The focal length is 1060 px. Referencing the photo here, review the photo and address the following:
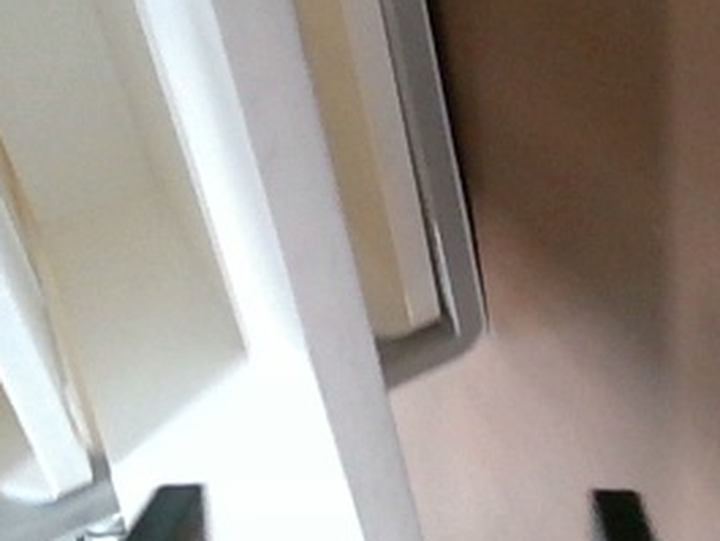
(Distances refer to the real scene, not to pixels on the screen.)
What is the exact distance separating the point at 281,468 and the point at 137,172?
0.33 metres

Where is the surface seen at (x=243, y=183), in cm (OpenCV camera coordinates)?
(-1.9, -1.5, 17.7)

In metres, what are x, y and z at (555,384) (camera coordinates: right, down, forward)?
(0.066, 0.038, 0.351)

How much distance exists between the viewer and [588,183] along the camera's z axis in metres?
0.27

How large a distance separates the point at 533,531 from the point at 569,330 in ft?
0.47

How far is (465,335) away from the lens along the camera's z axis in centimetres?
39.5

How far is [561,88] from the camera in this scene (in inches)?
10.48

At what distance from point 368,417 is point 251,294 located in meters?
0.03

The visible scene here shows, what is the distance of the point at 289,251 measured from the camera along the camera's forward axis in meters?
0.18

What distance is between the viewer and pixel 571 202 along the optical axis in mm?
286

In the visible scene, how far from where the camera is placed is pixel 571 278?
1.002 ft

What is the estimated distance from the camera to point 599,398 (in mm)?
318

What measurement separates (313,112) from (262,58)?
14 millimetres

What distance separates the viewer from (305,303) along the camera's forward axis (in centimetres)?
18.3

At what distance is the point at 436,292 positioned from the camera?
15.38 inches

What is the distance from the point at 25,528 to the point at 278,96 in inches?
9.00

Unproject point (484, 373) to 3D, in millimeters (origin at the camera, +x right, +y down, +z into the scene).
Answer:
(50, 40, 420)
